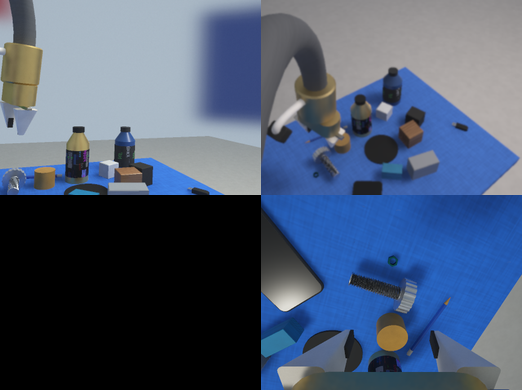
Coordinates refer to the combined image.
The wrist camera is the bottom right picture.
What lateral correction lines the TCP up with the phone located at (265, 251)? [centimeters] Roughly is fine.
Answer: 16 centimeters to the left
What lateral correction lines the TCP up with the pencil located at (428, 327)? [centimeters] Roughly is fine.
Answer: 6 centimeters to the right
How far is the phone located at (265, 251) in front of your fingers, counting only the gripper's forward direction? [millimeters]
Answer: 113 millimeters
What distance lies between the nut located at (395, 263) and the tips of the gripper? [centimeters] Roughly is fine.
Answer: 14 centimeters
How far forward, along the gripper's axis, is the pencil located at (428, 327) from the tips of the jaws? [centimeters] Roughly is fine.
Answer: 13 centimeters
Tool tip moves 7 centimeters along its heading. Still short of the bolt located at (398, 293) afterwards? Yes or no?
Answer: yes
